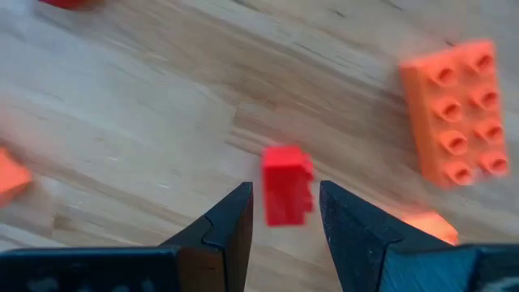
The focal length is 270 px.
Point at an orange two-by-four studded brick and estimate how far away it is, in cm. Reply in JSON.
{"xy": [449, 78], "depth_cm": 11.6}
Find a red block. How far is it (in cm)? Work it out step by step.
Pixel: (287, 163)
Edges: (263, 186), (309, 186)
Span in the image = 309 - 263 = 46 px
Actual span ≈ 2.0 cm
Distance = focal length · actual span / span in the image = 270 · 2.0 / 46 = 11.7 cm
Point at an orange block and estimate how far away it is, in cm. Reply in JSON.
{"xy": [15, 174], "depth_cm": 15.5}
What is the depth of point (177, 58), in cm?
14.1
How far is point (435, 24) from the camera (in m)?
0.130
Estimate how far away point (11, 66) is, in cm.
14.6
